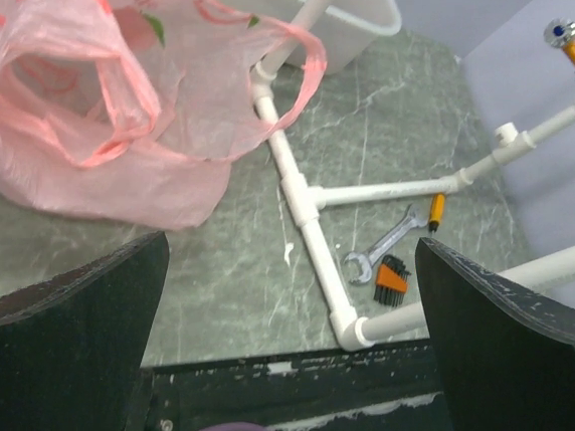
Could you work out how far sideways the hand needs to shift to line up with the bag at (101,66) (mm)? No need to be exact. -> 129 mm to the left.
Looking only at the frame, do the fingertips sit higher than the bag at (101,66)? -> No.
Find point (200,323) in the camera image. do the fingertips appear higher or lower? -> Higher.
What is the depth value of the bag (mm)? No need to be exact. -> 277 mm.
